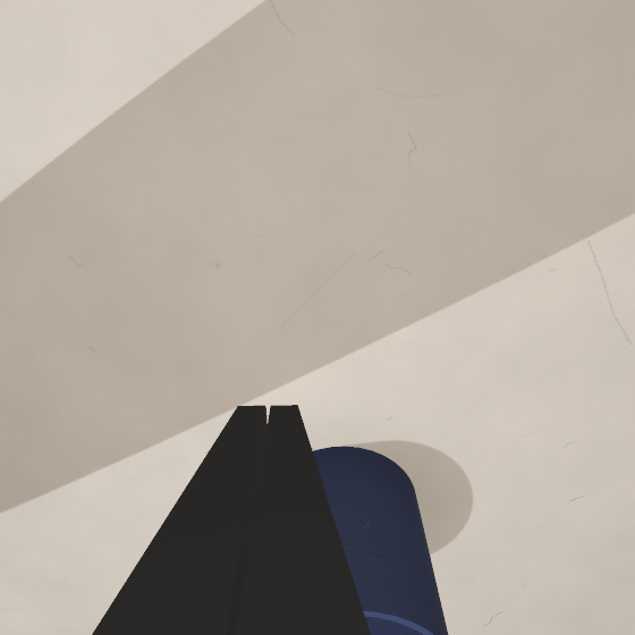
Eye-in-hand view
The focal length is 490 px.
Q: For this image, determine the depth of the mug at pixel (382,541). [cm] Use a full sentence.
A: The mug at pixel (382,541) appears at a camera distance of 21.8 cm.
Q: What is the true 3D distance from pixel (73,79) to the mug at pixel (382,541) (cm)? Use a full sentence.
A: The vector from pixel (73,79) to the mug at pixel (382,541) has a length of 23.4 cm.
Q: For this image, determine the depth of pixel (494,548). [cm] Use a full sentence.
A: The distance from the camera to pixel (494,548) is 30.4 cm.
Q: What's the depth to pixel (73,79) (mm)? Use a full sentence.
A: Along the camera's viewing axis, pixel (73,79) is 197 mm out.
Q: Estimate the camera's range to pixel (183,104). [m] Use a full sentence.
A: Seen from the camera, pixel (183,104) lies at a depth of 0.201 m.
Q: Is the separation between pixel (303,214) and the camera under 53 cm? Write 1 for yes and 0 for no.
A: 1
